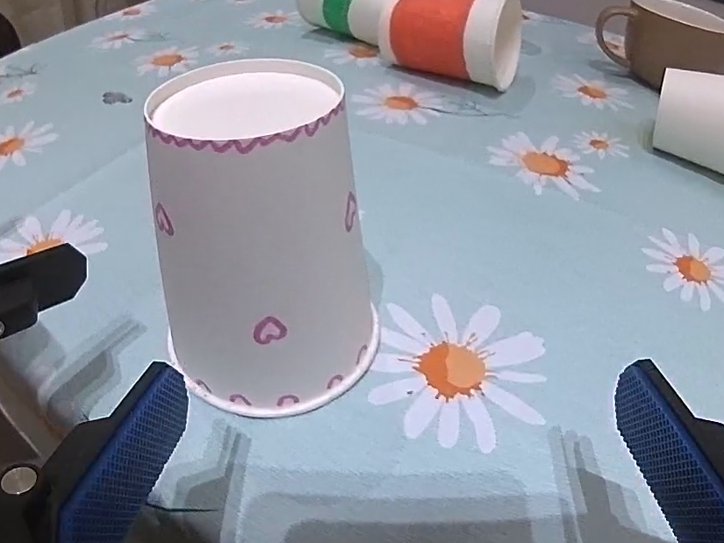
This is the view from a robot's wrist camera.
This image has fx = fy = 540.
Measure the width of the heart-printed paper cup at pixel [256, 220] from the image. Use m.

I'd say 0.057 m.

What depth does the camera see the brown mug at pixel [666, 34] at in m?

Roughly 0.372 m from the viewpoint.

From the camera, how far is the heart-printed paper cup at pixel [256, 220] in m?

Depth: 0.125 m.

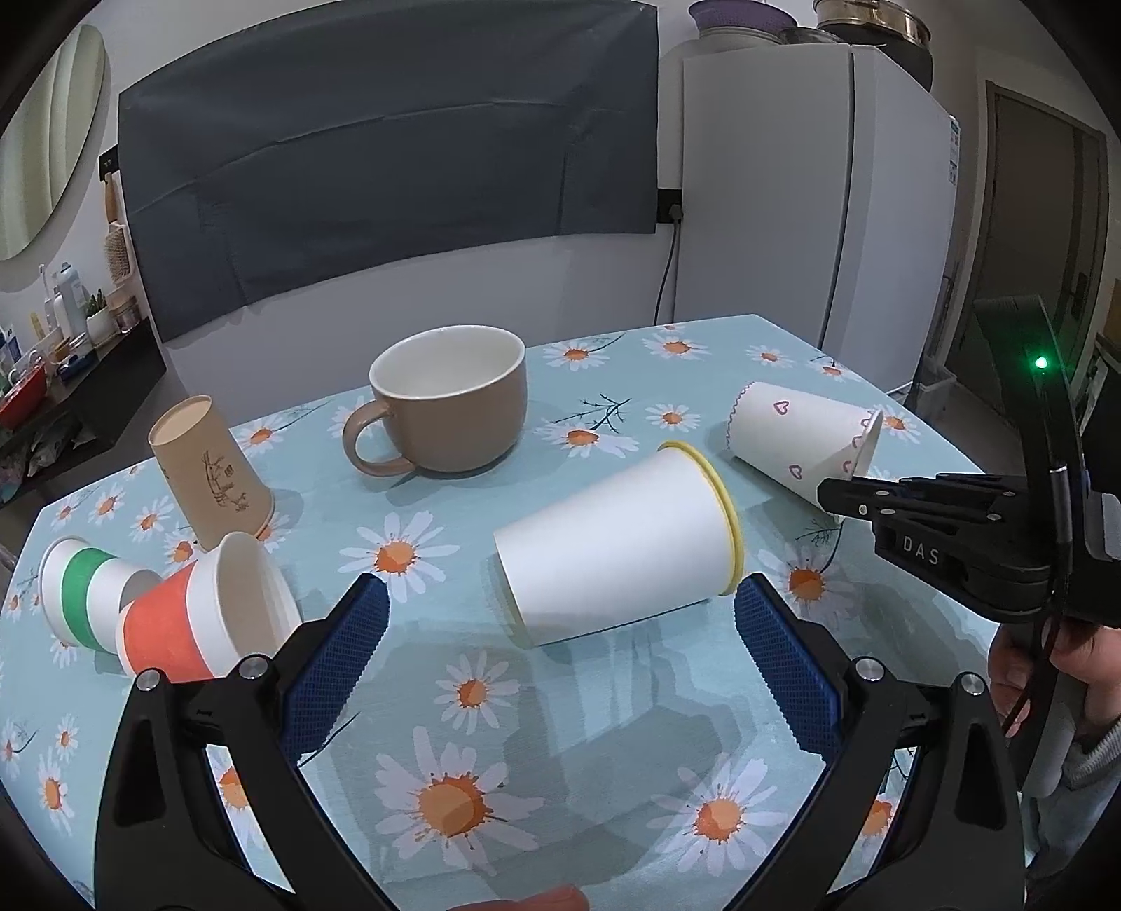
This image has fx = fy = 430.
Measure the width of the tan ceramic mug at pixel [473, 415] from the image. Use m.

I'd say 0.095 m.

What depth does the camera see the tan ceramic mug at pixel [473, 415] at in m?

Roughly 0.236 m from the viewpoint.

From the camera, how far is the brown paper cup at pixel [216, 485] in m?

Depth: 0.197 m.

